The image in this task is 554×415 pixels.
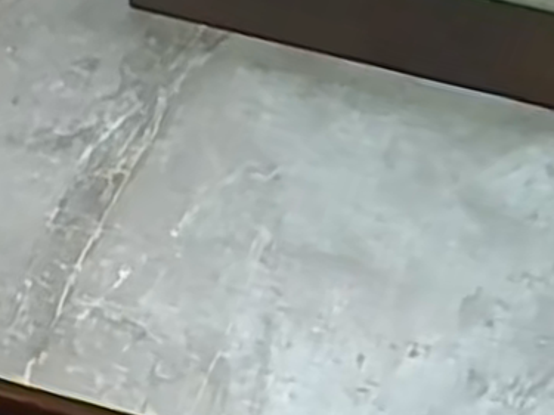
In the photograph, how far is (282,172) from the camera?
0.395 meters

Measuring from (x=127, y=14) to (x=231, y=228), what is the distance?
0.358 ft

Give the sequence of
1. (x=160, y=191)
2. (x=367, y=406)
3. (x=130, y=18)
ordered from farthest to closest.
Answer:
(x=130, y=18) → (x=160, y=191) → (x=367, y=406)

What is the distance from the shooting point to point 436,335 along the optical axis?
363 millimetres

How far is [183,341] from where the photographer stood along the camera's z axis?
14.03 inches

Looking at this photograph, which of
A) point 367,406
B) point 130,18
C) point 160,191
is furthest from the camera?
point 130,18

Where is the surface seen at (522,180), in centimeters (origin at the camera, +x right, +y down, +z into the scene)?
(9.2, -1.0, 39.8)

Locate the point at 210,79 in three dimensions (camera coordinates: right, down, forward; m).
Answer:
(-0.026, -0.051, 0.413)

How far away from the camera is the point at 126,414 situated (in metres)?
0.345

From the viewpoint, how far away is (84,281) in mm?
366

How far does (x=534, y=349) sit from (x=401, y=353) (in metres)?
0.047

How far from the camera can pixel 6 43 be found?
417 mm

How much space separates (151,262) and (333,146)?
8.4cm

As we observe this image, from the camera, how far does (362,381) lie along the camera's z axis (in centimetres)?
35.3

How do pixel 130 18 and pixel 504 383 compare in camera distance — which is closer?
pixel 504 383

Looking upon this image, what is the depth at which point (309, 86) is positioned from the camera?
1.363ft

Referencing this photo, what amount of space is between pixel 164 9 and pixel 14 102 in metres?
0.074

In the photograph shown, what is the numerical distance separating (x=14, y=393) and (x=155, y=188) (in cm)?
9.1

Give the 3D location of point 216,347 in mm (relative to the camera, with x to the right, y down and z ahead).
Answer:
(-21, 48, 356)

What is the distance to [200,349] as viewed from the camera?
356mm

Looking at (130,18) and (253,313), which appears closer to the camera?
(253,313)

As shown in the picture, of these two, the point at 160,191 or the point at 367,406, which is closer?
the point at 367,406

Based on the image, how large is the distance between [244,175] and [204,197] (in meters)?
0.018
